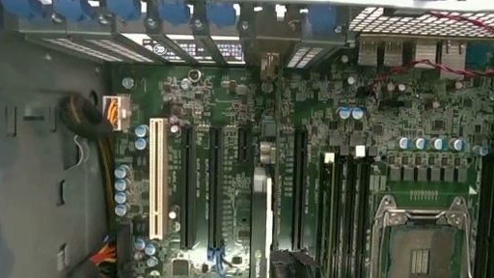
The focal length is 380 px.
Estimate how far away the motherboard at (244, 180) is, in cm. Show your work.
Physical span ≈ 27.2 cm
Opposite edges: (115, 177), (480, 187)
Apparent span = √((480 - 115)² + (187 - 177)²) = 365 px
Depth = focal length × physical span / apparent span = 380 × 27.2 / 365 = 28.3 cm
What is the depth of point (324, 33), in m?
0.167
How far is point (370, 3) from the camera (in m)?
0.127
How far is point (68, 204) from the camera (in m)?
0.228
